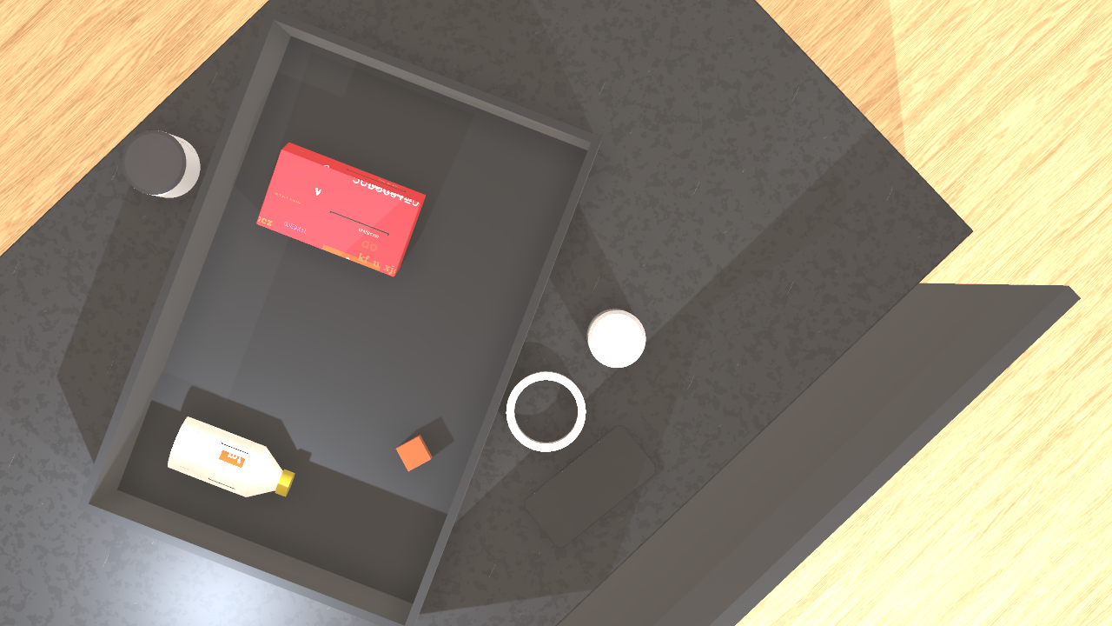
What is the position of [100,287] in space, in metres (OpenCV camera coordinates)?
(-0.544, -0.031, 2.706)

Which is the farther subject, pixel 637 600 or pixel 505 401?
pixel 637 600

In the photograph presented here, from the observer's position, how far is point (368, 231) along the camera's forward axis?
265.2 cm

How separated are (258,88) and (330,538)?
542 mm

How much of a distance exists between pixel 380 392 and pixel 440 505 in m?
0.15

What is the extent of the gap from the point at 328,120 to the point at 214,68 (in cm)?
15.1

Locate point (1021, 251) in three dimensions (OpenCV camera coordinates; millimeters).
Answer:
(751, -99, 3654)

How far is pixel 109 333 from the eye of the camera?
2.71 m

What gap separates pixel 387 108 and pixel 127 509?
561mm

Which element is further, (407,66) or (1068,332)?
(1068,332)

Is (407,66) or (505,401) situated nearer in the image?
(407,66)

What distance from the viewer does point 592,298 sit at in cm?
270.6

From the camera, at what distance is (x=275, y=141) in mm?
2700

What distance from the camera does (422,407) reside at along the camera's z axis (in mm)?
2705

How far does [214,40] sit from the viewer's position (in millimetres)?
3648

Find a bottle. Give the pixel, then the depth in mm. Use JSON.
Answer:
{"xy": [227, 461], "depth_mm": 2642}

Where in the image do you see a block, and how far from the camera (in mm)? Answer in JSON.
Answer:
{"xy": [413, 453], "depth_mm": 2675}

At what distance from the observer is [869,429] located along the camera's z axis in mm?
2789

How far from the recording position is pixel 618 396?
2.71 meters
